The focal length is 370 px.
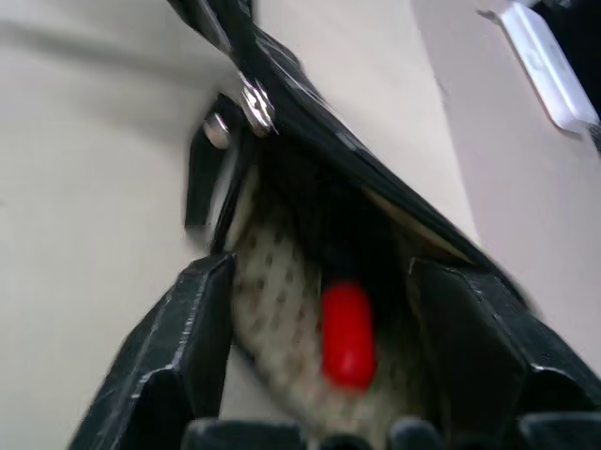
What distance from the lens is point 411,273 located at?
0.097 metres

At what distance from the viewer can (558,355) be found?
0.060m

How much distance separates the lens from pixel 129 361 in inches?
2.38

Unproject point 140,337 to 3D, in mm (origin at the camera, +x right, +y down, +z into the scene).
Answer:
(-27, 19, 64)

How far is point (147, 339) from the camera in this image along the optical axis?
0.063m

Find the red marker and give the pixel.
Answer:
[348, 332]

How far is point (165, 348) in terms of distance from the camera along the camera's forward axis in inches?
2.41

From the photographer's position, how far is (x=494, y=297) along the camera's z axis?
0.068 metres

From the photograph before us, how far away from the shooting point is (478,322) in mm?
67

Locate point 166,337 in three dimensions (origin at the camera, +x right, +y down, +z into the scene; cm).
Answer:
(-2.2, 1.9, 6.3)

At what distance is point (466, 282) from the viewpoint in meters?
0.073
